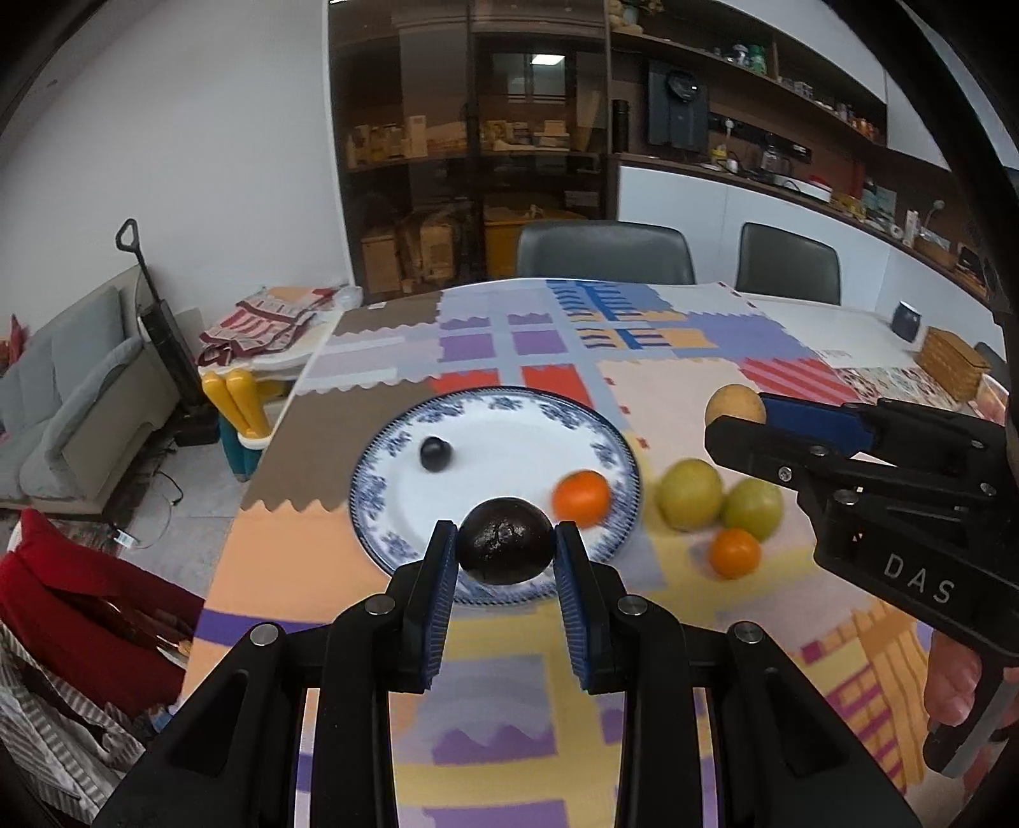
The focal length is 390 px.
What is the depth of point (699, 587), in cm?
21.9
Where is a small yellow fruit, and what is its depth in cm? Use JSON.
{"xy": [733, 400], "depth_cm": 13.0}
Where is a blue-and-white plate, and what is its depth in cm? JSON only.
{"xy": [514, 441], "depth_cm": 33.1}
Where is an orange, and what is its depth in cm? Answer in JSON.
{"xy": [581, 499], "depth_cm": 24.2}
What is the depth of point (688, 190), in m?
0.944
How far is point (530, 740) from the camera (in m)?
0.156
